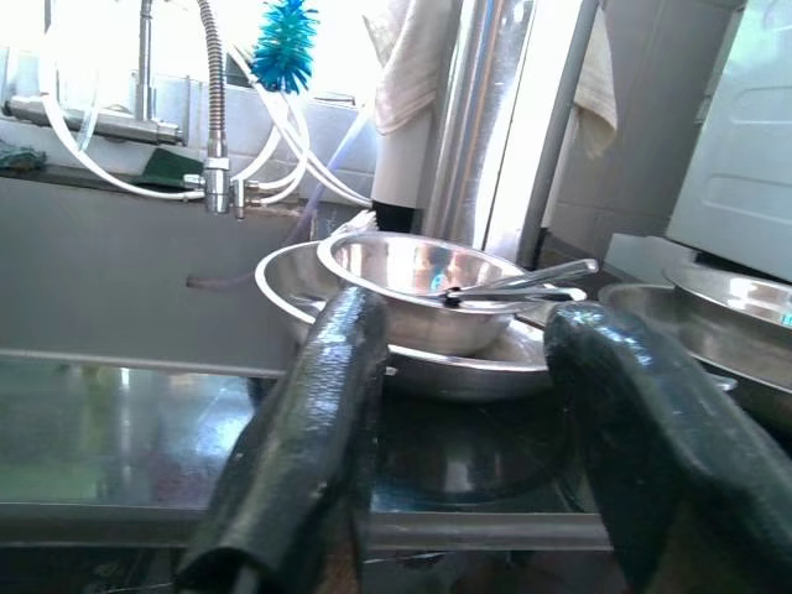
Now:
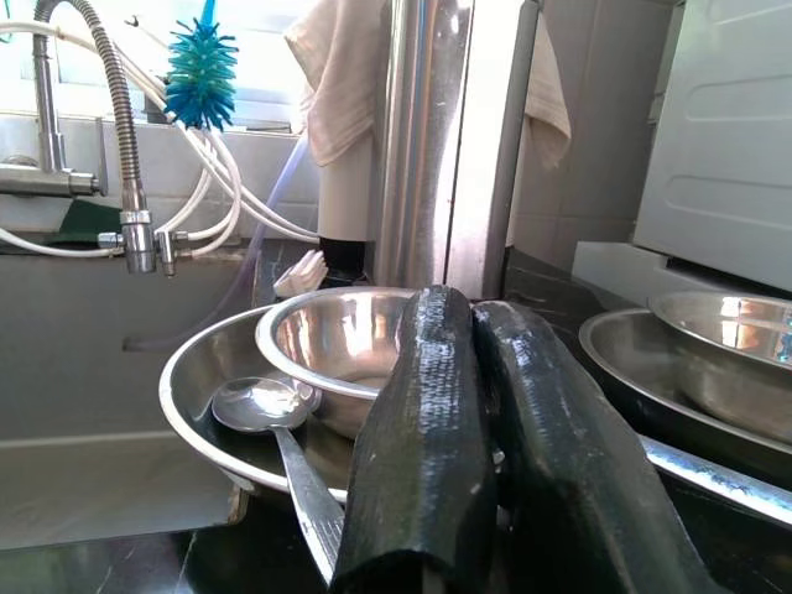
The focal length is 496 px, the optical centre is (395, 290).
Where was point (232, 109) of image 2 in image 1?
[309, 75]
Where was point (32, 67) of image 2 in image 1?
[139, 25]
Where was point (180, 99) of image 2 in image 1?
[265, 62]
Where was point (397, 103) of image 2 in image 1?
[459, 80]
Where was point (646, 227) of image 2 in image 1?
[680, 222]
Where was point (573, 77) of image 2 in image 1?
[627, 75]
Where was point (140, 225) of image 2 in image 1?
[220, 171]
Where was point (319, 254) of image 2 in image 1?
[372, 213]
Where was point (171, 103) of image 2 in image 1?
[257, 65]
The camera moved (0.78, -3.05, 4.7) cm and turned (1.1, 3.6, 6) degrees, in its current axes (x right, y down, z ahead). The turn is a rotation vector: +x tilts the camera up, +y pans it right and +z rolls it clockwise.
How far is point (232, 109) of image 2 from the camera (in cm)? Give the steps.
Match in image 1: (309, 75)
Lens distortion: small
Corrected for the turn = (309, 75) rotated by (-1.1, -3.6, -6) degrees = (256, 95)
Shift in x = 256 - 232 = 24 px
Pixels from centre = 256 - 395 = -139 px
Depth = (focal length * move right - pixels from centre * move ahead) / shift = (496 * 0.78 - (-139) * 4.7) / 24 = (386.88 - (-653.3)) / 24 = 1040.18 / 24 = 43.3 cm
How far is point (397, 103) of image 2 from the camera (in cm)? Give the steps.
Match in image 1: (459, 80)
Lens distortion: small
Corrected for the turn = (459, 80) rotated by (-1.1, -3.6, -6) degrees = (406, 88)
Shift in y = 88 - 103 = -15 px
Pixels from centre = 88 - 290 = -202 px
Depth = (focal length * move down - pixels from centre * move ahead) / shift = (496 * (-3.05) - (-202) * 4.7) / (-15) = (-1512.8 - (-949.4)) / (-15) = -563.4 / (-15) = 37.6 cm
